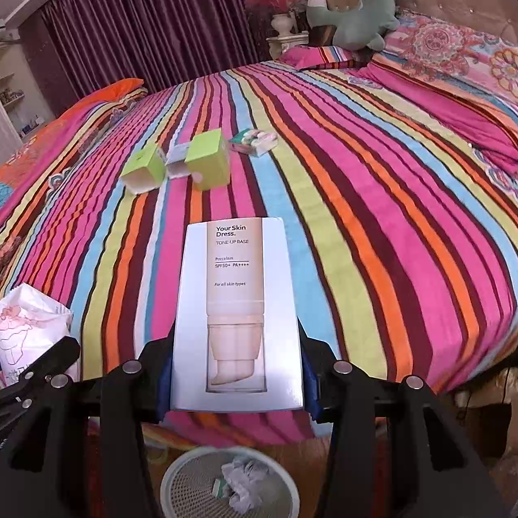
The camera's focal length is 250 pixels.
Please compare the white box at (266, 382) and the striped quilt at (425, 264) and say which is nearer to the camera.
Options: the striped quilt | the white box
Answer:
the white box
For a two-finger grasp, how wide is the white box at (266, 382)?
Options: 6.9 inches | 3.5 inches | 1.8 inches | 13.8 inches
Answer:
1.8 inches
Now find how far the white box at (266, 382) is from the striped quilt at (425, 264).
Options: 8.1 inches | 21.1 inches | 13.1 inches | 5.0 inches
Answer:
8.1 inches
